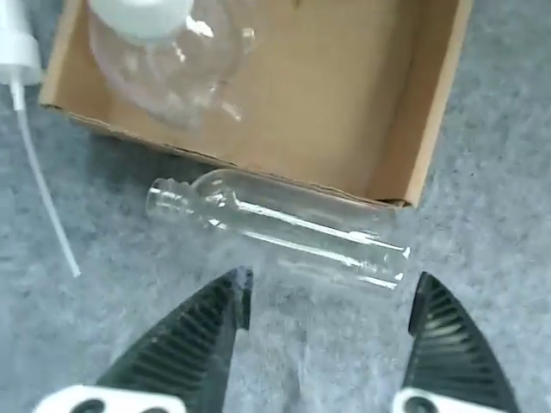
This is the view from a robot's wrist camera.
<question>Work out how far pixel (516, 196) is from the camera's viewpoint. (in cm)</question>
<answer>19.5 cm.</answer>
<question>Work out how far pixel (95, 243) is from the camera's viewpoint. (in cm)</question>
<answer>19.0 cm.</answer>
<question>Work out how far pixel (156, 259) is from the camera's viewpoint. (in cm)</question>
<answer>19.0 cm.</answer>
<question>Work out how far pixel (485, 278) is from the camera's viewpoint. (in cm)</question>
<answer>19.3 cm.</answer>
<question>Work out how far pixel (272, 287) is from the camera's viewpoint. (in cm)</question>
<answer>19.1 cm.</answer>
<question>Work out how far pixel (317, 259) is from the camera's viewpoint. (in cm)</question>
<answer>19.2 cm.</answer>
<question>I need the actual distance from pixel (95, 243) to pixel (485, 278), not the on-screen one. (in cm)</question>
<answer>19.3 cm.</answer>
